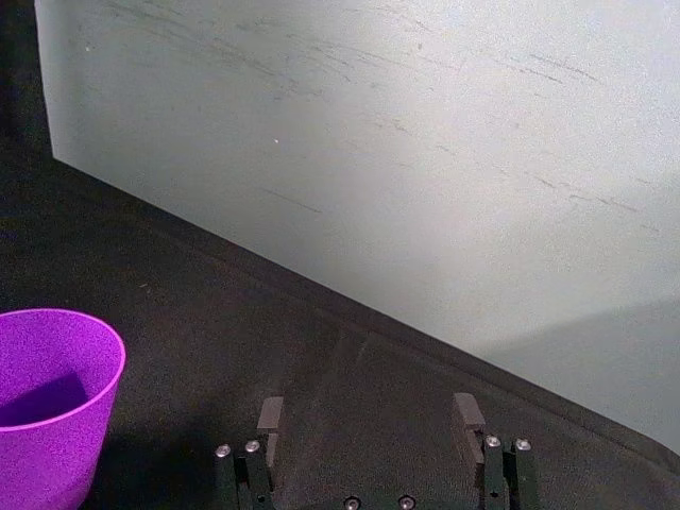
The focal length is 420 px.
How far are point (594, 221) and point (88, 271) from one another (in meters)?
0.633

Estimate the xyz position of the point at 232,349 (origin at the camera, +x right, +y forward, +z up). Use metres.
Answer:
(-0.082, 0.319, -0.071)

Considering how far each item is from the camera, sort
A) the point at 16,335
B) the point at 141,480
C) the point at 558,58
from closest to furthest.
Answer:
the point at 16,335 → the point at 141,480 → the point at 558,58

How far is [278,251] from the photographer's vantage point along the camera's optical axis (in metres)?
0.788

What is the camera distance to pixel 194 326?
1.071 feet

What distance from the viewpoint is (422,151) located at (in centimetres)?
64.1

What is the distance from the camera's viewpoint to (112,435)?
23.6 centimetres

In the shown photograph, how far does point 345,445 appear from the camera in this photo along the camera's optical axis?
27.7cm

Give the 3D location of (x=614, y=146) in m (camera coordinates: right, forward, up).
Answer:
(0.372, 0.560, 0.148)

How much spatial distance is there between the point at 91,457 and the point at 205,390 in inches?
3.89

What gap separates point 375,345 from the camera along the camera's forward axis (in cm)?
37.4

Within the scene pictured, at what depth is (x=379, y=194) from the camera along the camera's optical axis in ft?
2.252

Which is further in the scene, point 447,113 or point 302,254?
point 302,254

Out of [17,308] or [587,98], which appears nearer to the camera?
[17,308]

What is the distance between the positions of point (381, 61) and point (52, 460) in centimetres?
61.0

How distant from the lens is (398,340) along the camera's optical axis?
39.3 cm

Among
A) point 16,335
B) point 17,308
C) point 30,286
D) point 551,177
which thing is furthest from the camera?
point 551,177

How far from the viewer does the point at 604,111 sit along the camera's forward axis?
0.550m

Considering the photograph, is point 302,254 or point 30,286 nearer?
point 30,286

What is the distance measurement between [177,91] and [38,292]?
53.8 cm

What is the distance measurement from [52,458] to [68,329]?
0.057m

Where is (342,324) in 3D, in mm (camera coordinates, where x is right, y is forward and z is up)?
(3, 386, -63)

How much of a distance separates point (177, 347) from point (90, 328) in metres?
0.118
